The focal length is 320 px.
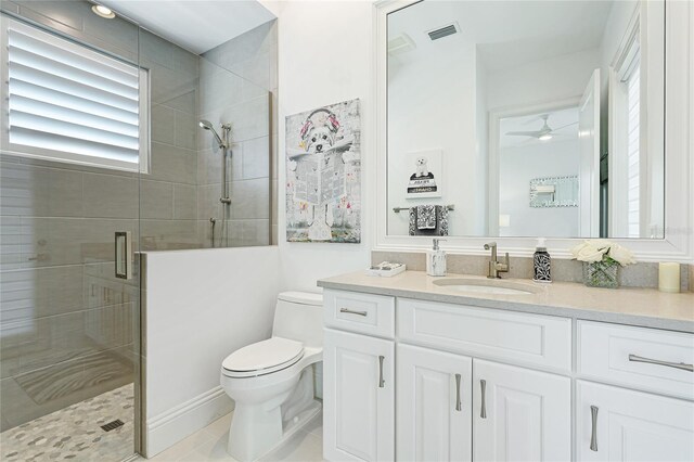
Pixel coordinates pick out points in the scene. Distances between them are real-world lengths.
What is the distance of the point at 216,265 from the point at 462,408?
145 centimetres

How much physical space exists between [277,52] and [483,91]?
1.51m

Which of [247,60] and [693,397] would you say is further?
[247,60]

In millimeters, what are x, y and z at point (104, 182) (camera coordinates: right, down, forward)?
(-1292, -257, 1694)

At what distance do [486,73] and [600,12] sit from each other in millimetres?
475

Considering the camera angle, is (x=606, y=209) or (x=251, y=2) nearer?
(x=606, y=209)

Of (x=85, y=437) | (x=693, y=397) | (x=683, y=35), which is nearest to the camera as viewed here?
(x=693, y=397)

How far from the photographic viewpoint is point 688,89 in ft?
3.84

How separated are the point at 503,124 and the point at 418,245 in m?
0.73

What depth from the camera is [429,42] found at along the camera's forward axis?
1736 millimetres

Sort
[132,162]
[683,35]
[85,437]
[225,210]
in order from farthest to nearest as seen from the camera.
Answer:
[225,210] > [132,162] > [85,437] > [683,35]

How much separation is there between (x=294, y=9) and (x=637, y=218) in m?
2.34

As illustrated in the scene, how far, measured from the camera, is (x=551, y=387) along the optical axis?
37.4 inches

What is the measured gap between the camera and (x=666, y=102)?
4.02 ft

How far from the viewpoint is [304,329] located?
186cm

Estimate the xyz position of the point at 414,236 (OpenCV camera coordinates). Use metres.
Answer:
(0.37, 0.03, 1.73)

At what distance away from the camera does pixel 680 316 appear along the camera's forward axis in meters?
0.83

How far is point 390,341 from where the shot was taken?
4.02ft

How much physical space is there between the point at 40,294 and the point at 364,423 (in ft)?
5.39

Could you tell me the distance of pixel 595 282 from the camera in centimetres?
124

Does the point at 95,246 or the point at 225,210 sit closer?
the point at 95,246

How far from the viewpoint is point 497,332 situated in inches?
40.4

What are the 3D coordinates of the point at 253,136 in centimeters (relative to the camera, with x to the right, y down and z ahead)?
(-68, -69, 230)
